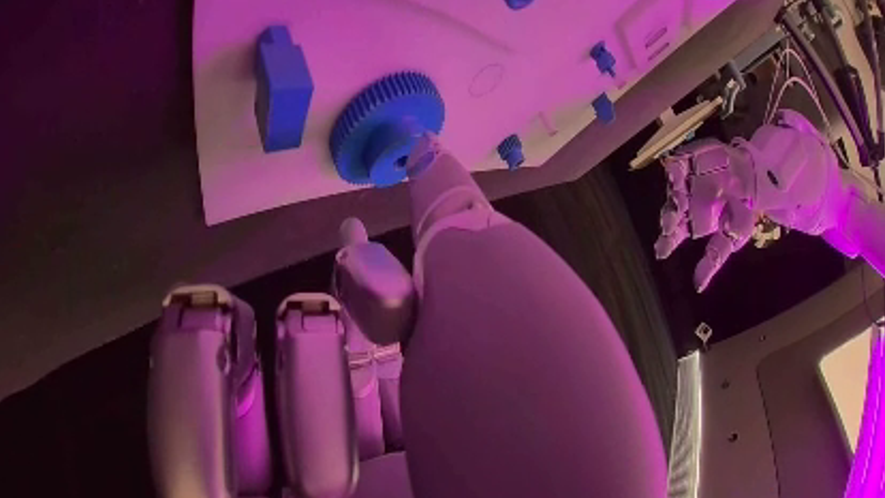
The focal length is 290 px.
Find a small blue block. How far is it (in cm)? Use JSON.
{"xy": [281, 86], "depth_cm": 6.2}
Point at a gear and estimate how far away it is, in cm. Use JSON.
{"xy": [381, 129], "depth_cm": 12.4}
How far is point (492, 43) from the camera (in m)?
0.124
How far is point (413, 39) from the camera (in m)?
0.102
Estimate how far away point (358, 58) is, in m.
0.098
